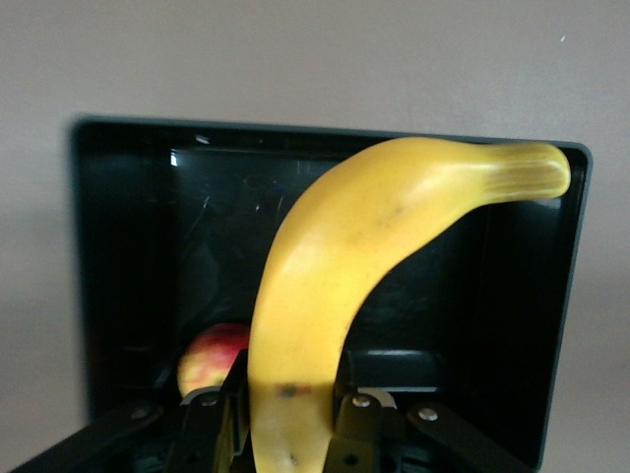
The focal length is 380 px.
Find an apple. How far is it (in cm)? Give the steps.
Pixel: (207, 362)
Edge pixels: (183, 396), (235, 322)
Apparent size = sqrt((235 - 183)^2 + (396 - 322)^2) = 90 px
True size ≈ 6.9 cm
Depth = focal length * true size / apparent size = 380 * 6.9 / 90 = 29.1 cm
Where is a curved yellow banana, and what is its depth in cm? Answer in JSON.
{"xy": [384, 202], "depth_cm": 11.8}
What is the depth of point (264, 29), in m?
0.304
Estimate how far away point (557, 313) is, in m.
0.257
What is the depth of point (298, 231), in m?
0.121
